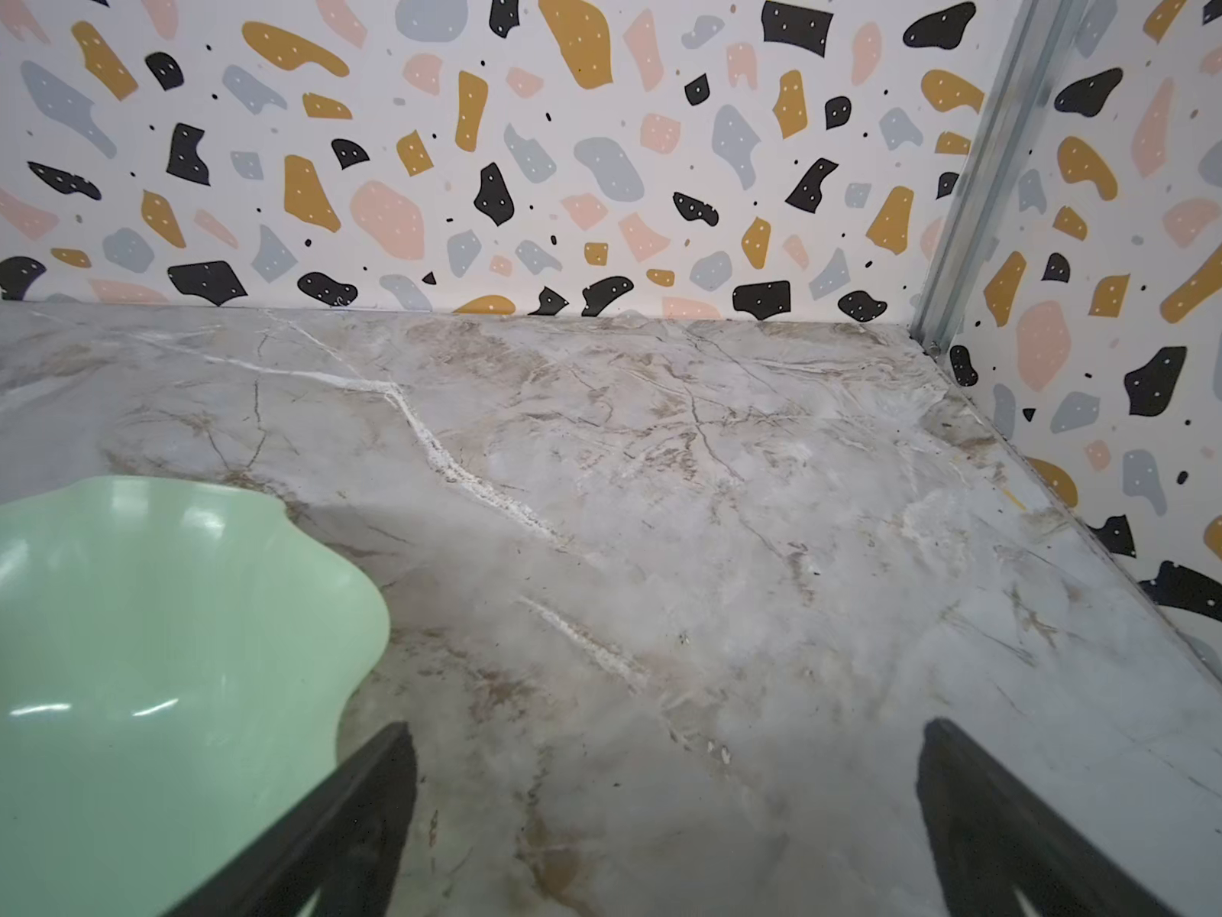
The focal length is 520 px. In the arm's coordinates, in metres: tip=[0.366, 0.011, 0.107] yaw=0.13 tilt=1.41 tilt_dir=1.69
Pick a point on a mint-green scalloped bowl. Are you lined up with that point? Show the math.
Mint-green scalloped bowl: pixel (169, 638)
Going straight down, the gripper lands at: (644, 913)
Error right in the picture ~ -0.164 m
Error up in the picture ~ 0.062 m
Picture right, in the arm's axes = (cos(yaw), sin(yaw)) = (cos(0.13), sin(0.13)) = (0.992, 0.130)
Picture up, in the arm's axes = (-sin(yaw), cos(yaw)) = (-0.130, 0.992)
Move = error right * picture right + error up * picture up = -0.164 * (0.992, 0.130) + 0.062 * (-0.130, 0.992) = (-0.171, 0.040) m
Target = tip + move = (0.366, 0.011) + (-0.171, 0.040) = (0.195, 0.051) m
Length of the move = sqrt((-0.171)**2 + 0.040**2) = 0.176 m
Lined up (within 0.02 m)? 0.176 >= 0.02, so no
